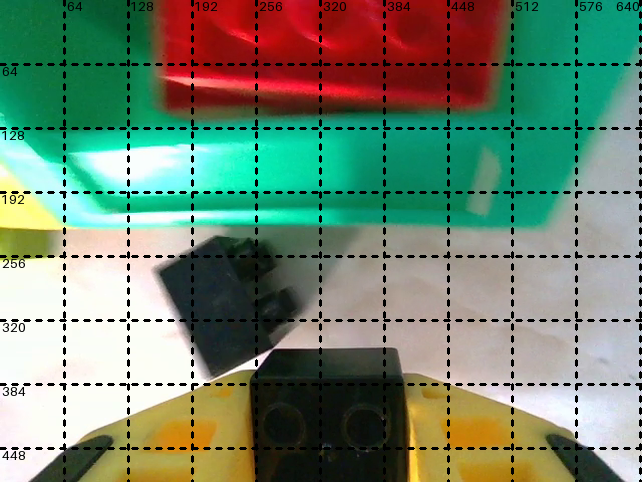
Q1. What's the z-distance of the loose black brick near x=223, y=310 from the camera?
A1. 10.0 centimeters

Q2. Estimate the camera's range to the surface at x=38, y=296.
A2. 14.7 centimeters

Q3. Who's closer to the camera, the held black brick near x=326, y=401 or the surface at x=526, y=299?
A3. The held black brick near x=326, y=401

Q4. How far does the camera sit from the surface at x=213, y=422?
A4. 6.8 centimeters

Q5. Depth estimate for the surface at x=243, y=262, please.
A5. 10.6 centimeters

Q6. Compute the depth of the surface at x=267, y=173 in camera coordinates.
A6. 8.2 centimeters

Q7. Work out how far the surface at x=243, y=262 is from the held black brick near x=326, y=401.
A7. 4.5 centimeters

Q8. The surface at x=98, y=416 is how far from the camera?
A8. 14.4 centimeters

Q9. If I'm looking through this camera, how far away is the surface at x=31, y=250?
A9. 13.5 centimeters

